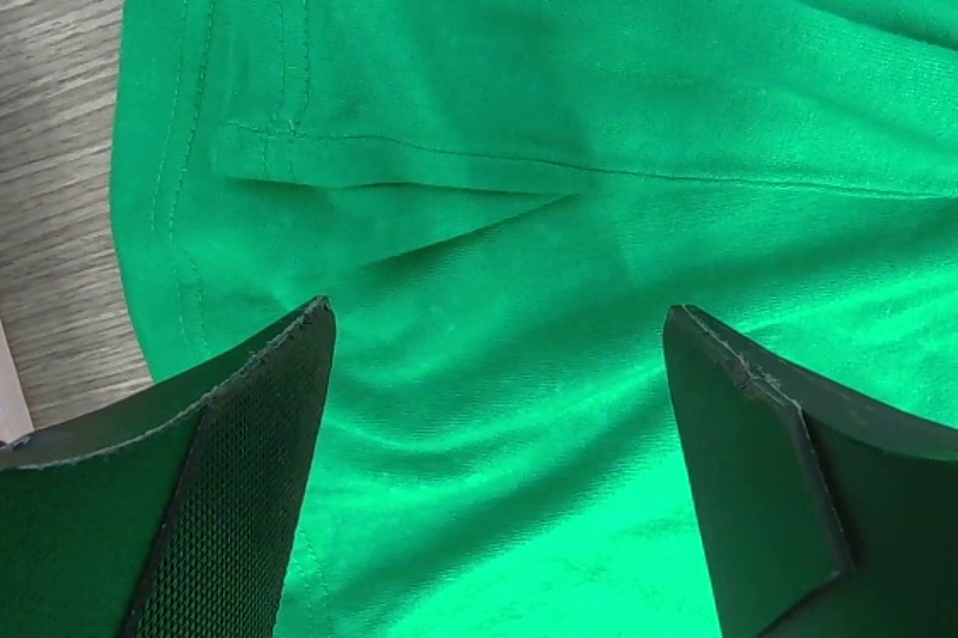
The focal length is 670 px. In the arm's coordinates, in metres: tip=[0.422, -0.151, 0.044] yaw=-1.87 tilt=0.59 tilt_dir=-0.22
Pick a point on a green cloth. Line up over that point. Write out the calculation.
Green cloth: pixel (452, 87)
Going straight down, the gripper lands at: (511, 276)
Gap right in the picture ≈ -0.013 m
Gap up in the picture ≈ 0.048 m
Picture right, in the arm's axes = (cos(yaw), sin(yaw)) = (cos(-1.87), sin(-1.87)) = (-0.295, -0.956)
Picture up, in the arm's axes = (-sin(yaw), cos(yaw)) = (0.956, -0.295)
Move = gap right · picture right + gap up · picture up = -0.013 · (-0.295, -0.956) + 0.048 · (0.956, -0.295) = (0.050, -0.002) m
Goal = tip + move = (0.422, -0.151) + (0.050, -0.002) = (0.472, -0.153) m
Length of the move = √(0.050² + (-0.002)²) = 0.050 m
Already lined up (within 0.02 m)? 0.050 ≥ 0.02, so no
